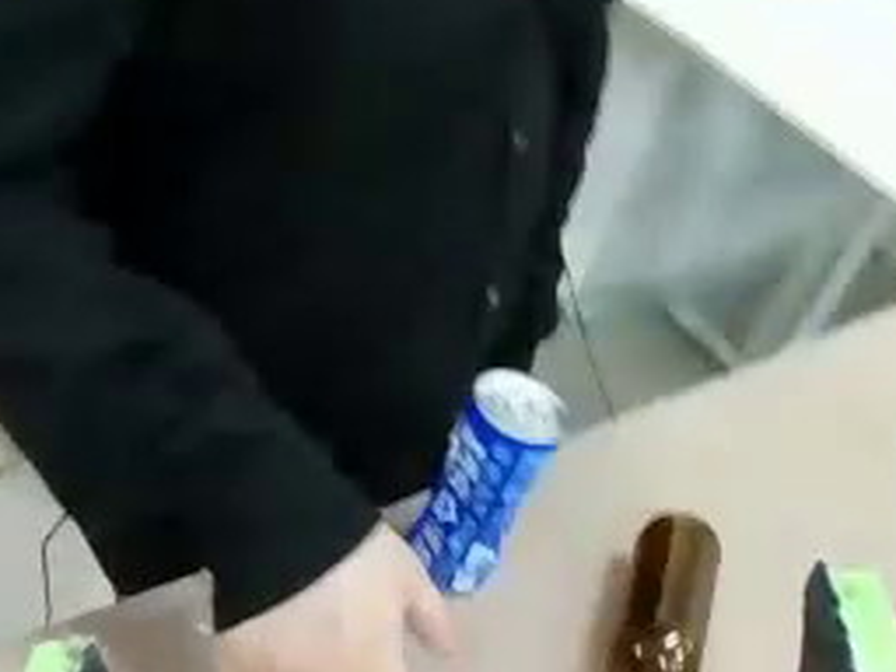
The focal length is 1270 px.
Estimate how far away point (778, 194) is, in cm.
276.6
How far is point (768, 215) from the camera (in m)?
2.810
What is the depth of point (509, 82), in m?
0.649
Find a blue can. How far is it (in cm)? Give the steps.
Pixel: (484, 481)
Edge pixels: (441, 463), (524, 501)
Size in pixels = √((524 − 441)² + (501 − 463)²) = 91 px
Real size ≈ 4.8 cm
Depth = focal length × real size ÷ size in pixels = 1270 × 4.8 ÷ 91 = 67.0 cm
